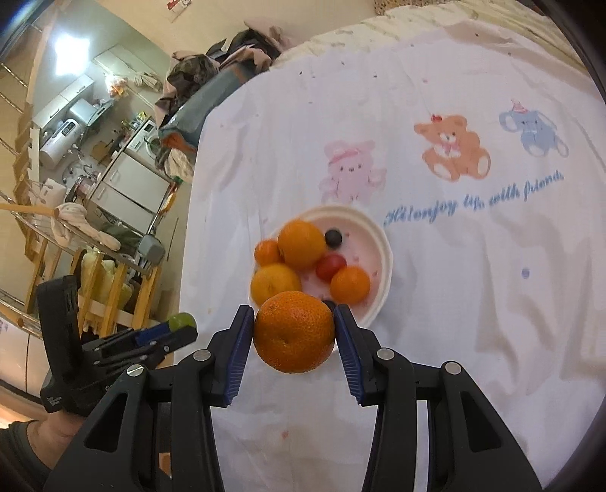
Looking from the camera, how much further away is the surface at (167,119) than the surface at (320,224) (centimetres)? ~37.2 cm
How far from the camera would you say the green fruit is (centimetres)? ~21.2 cm
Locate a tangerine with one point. (294,331)
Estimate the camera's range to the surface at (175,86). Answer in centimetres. ~63.2 cm
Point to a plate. (379,242)
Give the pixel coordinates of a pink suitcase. I can't answer that: there isn't a pink suitcase in the photo.
